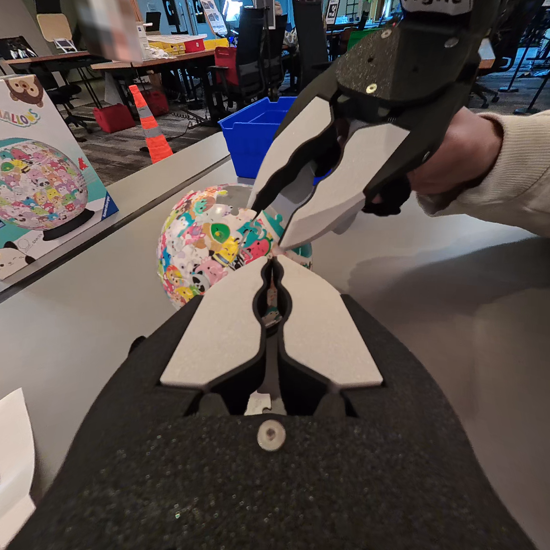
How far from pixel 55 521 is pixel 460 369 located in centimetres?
24.8

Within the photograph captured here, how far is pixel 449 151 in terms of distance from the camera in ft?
0.54

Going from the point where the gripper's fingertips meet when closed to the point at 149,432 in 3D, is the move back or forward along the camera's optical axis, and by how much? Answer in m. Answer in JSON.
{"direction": "back", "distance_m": 0.091}

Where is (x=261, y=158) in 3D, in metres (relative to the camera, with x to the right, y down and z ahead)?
(-0.026, -0.218, 0.433)

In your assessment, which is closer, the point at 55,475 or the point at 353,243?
the point at 55,475

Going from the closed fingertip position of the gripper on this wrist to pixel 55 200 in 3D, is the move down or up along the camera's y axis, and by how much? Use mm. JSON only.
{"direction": "up", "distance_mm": 101}

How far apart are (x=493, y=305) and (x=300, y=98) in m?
0.26

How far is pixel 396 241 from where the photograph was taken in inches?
12.12

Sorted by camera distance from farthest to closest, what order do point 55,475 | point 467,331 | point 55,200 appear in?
1. point 55,200
2. point 467,331
3. point 55,475

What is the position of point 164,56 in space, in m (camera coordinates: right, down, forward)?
(-0.979, -1.942, 2.046)

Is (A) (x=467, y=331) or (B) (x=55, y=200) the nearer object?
(A) (x=467, y=331)

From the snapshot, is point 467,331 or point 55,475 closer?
point 55,475

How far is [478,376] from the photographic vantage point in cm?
18.7

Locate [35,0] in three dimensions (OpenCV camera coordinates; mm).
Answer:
(-2590, -2968, 2494)

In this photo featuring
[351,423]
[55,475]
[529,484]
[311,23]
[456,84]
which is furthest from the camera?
[311,23]

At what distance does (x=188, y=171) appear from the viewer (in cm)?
53.0

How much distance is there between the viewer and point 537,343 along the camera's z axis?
0.661ft

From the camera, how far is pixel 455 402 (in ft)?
0.58

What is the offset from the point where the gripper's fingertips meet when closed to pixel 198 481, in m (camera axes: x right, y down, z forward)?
(-0.013, 0.048, -0.100)

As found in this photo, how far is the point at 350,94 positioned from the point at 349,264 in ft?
0.59

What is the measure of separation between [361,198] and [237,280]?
81mm

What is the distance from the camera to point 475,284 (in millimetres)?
250

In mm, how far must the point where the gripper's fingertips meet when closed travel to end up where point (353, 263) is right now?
175

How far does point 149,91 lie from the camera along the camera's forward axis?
3853mm

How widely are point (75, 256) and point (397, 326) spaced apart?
0.44 m

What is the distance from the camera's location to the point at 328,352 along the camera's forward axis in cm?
7.2

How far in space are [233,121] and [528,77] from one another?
5.98m
